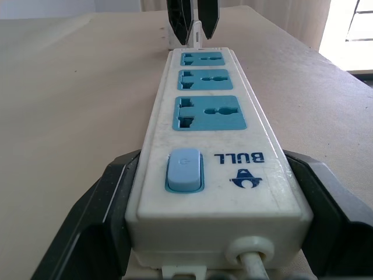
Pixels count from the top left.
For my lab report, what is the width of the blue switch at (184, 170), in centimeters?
1.1

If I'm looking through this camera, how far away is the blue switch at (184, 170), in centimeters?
7.4

